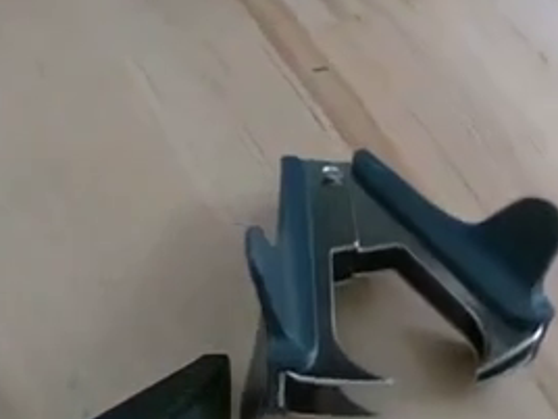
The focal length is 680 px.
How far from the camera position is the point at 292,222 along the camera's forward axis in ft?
0.377

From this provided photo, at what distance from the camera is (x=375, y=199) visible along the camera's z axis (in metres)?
0.119

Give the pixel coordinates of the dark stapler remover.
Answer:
(427, 234)

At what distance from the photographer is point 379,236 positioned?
11.6 centimetres

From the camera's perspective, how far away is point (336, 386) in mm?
103

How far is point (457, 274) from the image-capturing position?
0.362ft

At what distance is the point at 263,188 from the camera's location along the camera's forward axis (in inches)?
5.69

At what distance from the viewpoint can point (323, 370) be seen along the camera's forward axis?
0.100 metres

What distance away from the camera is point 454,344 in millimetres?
128
